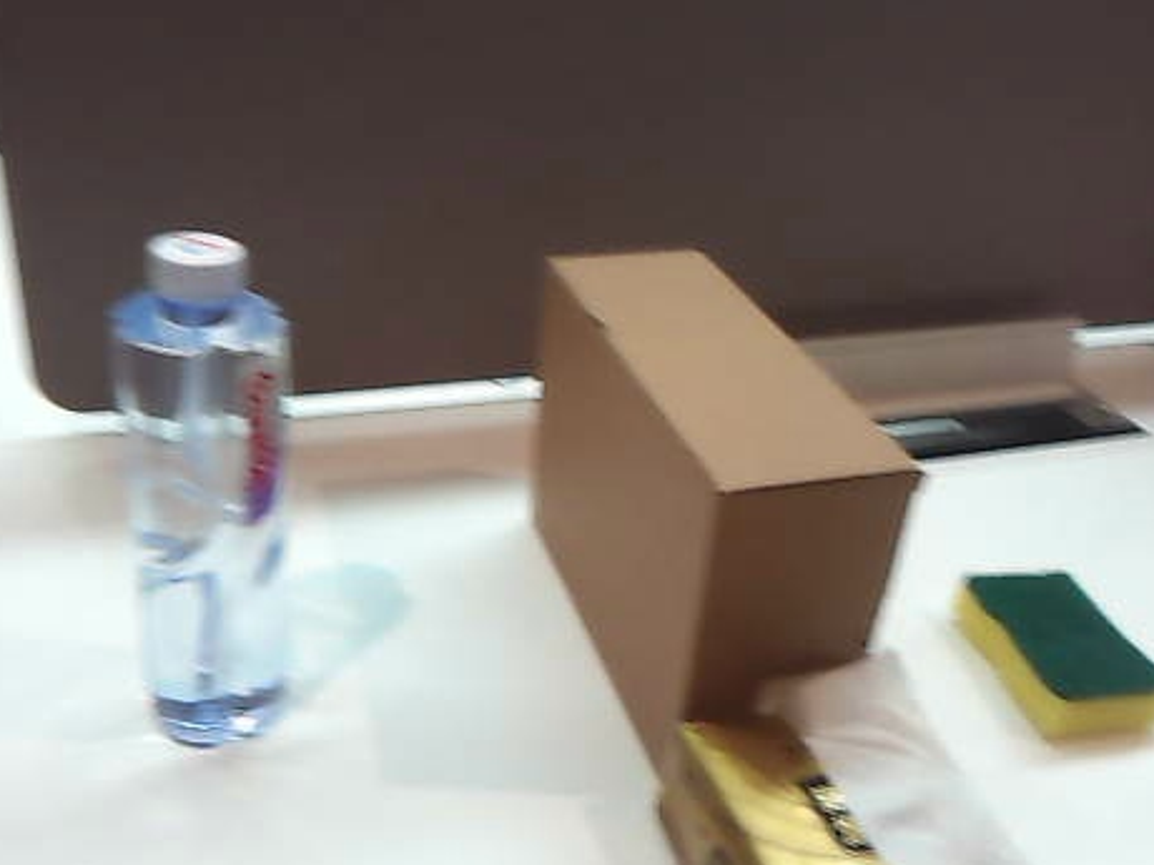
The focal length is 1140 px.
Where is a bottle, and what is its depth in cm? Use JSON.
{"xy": [211, 507], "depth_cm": 46.2}
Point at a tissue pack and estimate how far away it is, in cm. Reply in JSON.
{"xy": [846, 858], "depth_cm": 42.7}
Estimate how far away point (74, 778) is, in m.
0.51
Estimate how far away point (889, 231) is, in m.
0.86
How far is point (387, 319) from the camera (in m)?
0.76
